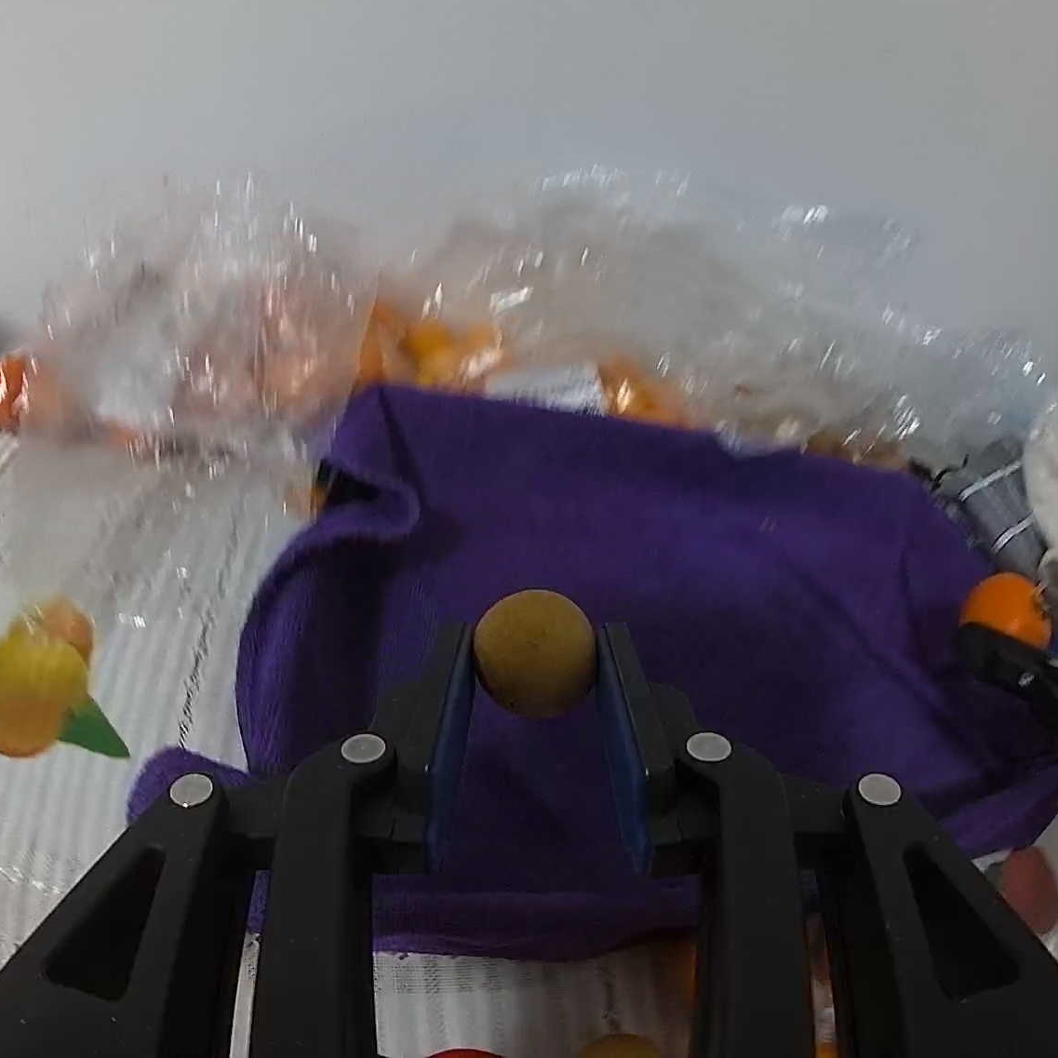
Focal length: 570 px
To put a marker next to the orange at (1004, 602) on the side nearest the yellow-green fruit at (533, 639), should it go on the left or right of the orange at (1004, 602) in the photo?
left
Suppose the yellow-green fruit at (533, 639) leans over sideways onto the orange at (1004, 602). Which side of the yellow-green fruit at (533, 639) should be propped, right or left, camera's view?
right
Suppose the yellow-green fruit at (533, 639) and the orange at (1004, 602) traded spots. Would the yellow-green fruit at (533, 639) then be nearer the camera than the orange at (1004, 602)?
no
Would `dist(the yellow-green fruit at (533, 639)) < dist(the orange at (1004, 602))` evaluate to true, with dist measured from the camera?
yes
